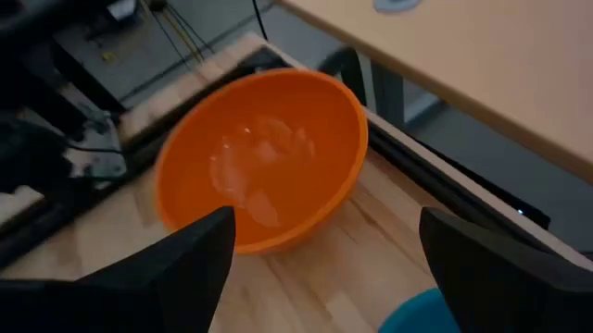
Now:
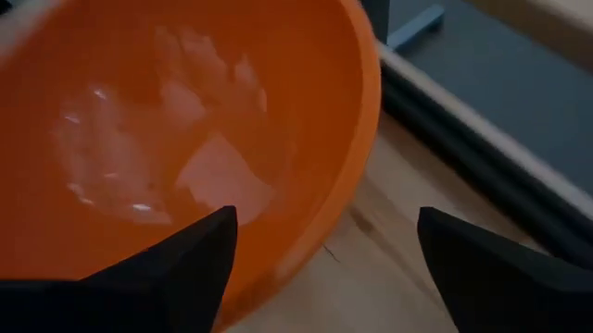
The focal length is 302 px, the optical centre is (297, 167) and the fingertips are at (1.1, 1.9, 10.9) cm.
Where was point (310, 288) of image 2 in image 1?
[337, 255]
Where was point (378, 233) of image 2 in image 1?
[381, 228]
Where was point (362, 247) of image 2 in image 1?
[370, 234]
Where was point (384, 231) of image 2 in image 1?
[385, 227]
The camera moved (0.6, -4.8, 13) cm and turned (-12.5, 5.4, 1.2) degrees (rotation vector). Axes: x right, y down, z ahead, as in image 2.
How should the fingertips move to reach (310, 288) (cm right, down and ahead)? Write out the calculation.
In image 1: (337, 255)
Lens distortion: small
Without the rotation = (337, 255) rotated by (12.5, -5.4, -1.2) degrees = (308, 186)
Parallax in y = 186 − 288 = -102 px
Pixels from centre = 186 − 167 = 19 px
Depth = (focal length × move down − pixels from centre × move ahead) ÷ parallax = (302 × (-4.8) − 19 × 13) ÷ (-102) = (-1449.6 − 247) ÷ (-102) = -1696.6 ÷ (-102) = 16.6 cm
Right of the camera = (x − centre x) × depth ÷ focal length = (310 − 297) × 16.6 ÷ 302 = 0.7 cm
Down from the camera = (y − centre y) × depth ÷ focal length = (288 − 167) × 16.6 ÷ 302 = 6.7 cm
Offset = (right, down, depth) − fingertips = (0.7, 6.7, 16.6) − (1.1, 1.9, 10.9) = (-0.4, 4.8, 5.7) cm
Between the fingers? no
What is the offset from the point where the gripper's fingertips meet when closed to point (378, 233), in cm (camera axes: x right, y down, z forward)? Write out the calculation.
In image 1: (381, 228)
Lens distortion: small
Without the rotation = (381, 228) rotated by (12.5, -5.4, -1.2) degrees = (350, 159)
Parallax in y = 159 − 233 = -74 px
Pixels from centre = 159 − 167 = -8 px
Depth = (focal length × move down − pixels from centre × move ahead) ÷ parallax = (302 × (-4.8) − (-8) × 13) ÷ (-74) = (-1449.6 − (-104)) ÷ (-74) = -1345.6 ÷ (-74) = 18.2 cm
Right of the camera = (x − centre x) × depth ÷ focal length = (378 − 297) × 18.2 ÷ 302 = 4.9 cm
Down from the camera = (y − centre y) × depth ÷ focal length = (233 − 167) × 18.2 ÷ 302 = 4.0 cm
Offset = (right, down, depth) − fingertips = (4.9, 4.0, 18.2) − (1.1, 1.9, 10.9) = (3.8, 2.1, 7.3) cm
Between the fingers? no
